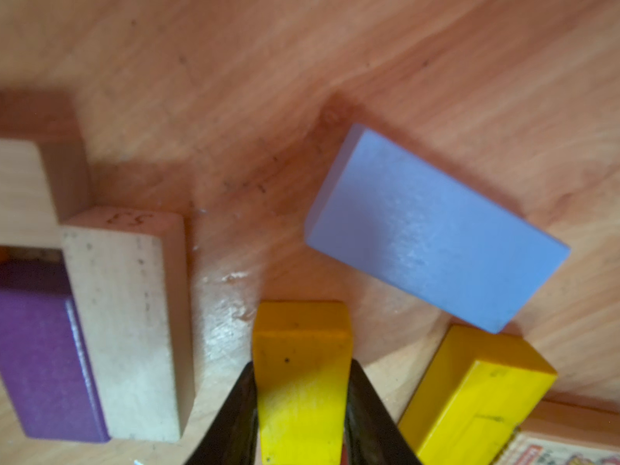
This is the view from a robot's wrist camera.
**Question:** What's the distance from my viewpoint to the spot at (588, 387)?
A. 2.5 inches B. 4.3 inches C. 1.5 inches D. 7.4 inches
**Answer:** B. 4.3 inches

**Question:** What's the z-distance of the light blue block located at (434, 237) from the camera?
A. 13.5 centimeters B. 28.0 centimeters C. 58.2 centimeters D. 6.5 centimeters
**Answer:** D. 6.5 centimeters

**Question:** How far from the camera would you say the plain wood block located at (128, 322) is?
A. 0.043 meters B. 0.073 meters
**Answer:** B. 0.073 meters

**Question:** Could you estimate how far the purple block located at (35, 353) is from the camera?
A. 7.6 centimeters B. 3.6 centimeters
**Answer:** A. 7.6 centimeters

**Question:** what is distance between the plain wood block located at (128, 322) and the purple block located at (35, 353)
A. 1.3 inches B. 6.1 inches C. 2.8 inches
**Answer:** A. 1.3 inches

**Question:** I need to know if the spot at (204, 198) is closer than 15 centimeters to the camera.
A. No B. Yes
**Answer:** B. Yes

